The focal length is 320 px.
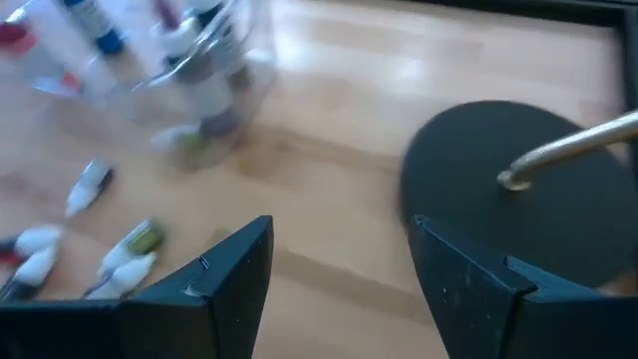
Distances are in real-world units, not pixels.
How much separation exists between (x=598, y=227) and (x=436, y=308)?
178mm

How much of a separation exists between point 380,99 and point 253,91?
125 millimetres

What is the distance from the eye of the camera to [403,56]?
1.082 feet

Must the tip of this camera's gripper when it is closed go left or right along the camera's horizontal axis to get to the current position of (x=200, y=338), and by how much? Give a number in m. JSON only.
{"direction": "left", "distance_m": 0.031}

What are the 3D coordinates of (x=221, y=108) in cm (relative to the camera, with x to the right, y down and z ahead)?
(-8.0, -6.0, 27.3)

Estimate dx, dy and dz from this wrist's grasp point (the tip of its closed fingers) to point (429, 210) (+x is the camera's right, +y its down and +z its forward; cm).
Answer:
(6.4, 0.2, 10.8)

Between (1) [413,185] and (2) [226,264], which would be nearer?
(2) [226,264]

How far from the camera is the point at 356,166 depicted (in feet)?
0.882

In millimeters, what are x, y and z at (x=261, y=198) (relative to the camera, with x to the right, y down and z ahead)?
(-45, 15, 261)

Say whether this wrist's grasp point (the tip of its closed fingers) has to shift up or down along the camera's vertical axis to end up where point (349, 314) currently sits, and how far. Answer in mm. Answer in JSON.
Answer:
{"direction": "down", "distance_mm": 69}

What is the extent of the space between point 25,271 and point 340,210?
0.231 metres

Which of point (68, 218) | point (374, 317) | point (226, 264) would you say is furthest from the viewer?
point (68, 218)

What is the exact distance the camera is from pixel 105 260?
0.754 ft

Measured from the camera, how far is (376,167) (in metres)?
0.267

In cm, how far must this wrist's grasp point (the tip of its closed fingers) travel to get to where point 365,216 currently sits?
13.9

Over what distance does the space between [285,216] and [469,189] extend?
0.437 ft

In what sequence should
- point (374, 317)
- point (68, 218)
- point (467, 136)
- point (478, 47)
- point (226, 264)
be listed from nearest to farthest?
point (226, 264) → point (374, 317) → point (467, 136) → point (68, 218) → point (478, 47)

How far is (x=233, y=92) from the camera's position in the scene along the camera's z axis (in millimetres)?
278

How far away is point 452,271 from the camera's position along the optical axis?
0.079 metres

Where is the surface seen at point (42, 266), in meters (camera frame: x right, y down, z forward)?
(-0.201, 0.063, 0.235)

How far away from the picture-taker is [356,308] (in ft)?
0.698

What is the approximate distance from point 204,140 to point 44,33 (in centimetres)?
32.4

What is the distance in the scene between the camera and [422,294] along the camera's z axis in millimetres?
213

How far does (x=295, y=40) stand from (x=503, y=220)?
276 millimetres

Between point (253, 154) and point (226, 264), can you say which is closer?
point (226, 264)

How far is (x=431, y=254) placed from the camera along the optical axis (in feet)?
0.292

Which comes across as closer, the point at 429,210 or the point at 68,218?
the point at 429,210
